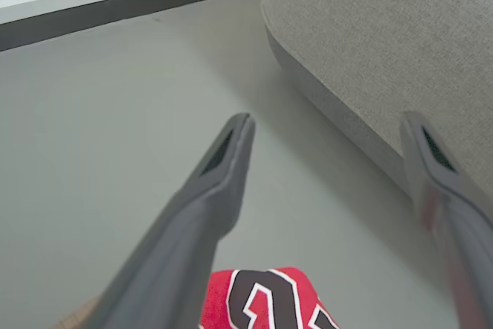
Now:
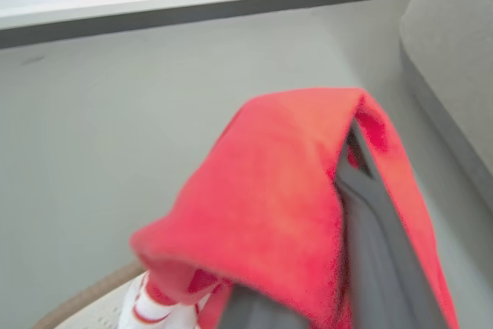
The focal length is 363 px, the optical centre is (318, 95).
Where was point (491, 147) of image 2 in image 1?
[395, 126]
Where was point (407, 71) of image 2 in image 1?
[283, 64]
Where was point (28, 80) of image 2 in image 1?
out of view
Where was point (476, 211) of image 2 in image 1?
[396, 204]
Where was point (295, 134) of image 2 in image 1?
out of view
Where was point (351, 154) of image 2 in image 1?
on the gripper
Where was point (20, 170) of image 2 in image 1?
out of view
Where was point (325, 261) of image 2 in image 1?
out of view
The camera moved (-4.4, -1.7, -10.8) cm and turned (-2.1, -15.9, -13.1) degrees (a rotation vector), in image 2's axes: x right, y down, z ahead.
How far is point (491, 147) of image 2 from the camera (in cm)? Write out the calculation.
Same point in image 1: (395, 126)
Lens distortion: small
With the camera's turn undone = (395, 126) rotated by (2.1, 15.9, 13.1) degrees = (500, 146)
Shift in x = 500 - 491 = 9 px, too small to triangulate
Depth ≈ 44.7 cm
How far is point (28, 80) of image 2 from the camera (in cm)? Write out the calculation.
Same point in image 1: out of view, so can't triangulate
Depth ≈ 50.8 cm
